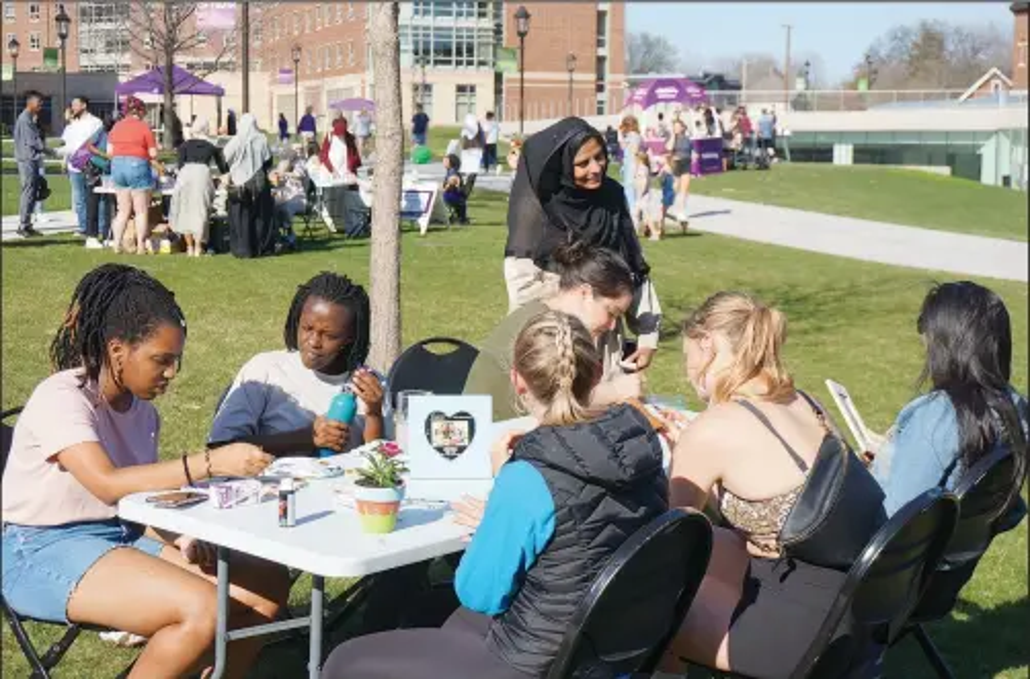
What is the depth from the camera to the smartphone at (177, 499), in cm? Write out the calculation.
Edges: (146, 499), (208, 499)
Real size parallel to the image plane ≈ 15.3 cm
Apparent size = 208 − 146 = 62 px
Focal length ≈ 1400 px
Distance from the camera = focal length × real size / apparent size = 1400 × 15.3 / 62 = 345.5 cm
